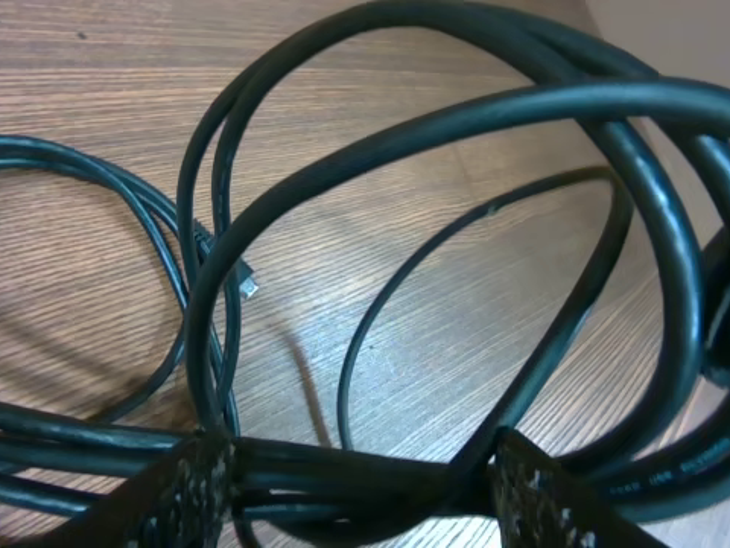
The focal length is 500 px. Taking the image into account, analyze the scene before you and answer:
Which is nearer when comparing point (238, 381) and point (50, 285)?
point (50, 285)

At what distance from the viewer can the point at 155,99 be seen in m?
0.249

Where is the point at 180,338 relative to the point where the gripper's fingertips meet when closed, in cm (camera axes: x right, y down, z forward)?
(-8.1, -0.5, 12.3)

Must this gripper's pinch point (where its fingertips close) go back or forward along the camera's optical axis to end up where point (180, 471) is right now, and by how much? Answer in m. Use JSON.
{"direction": "back", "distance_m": 0.023}

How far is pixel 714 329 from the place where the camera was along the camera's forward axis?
0.070m

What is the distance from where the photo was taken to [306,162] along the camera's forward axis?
29.7 centimetres

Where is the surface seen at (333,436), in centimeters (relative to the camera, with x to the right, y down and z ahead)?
(-1.6, 8.4, 25.4)

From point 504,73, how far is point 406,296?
0.961 feet

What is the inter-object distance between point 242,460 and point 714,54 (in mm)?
769

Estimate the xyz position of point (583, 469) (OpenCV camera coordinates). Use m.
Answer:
(0.038, 0.034, 0.086)

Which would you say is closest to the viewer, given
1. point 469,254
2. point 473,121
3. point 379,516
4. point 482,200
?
point 473,121

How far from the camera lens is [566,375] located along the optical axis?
0.400 meters

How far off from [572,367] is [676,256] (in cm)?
37.0

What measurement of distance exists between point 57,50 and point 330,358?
7.75 inches

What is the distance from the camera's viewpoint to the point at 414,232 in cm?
33.7

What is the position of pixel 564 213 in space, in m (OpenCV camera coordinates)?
(0.195, -0.058, 0.479)

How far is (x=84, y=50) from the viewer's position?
233 millimetres

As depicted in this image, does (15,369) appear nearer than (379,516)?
No

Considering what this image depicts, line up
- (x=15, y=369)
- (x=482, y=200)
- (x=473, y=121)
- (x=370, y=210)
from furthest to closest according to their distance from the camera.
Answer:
(x=482, y=200) → (x=370, y=210) → (x=15, y=369) → (x=473, y=121)

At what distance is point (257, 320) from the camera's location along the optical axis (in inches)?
9.73

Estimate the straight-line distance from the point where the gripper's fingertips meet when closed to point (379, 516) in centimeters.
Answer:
1.4

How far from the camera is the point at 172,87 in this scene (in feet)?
0.841

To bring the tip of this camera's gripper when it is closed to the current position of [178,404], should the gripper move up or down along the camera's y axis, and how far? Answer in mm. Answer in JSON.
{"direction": "down", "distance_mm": 22}

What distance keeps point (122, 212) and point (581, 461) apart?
8.26 inches

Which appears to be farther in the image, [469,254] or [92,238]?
[469,254]

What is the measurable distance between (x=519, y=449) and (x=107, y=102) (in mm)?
238

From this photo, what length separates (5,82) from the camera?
20.8 centimetres
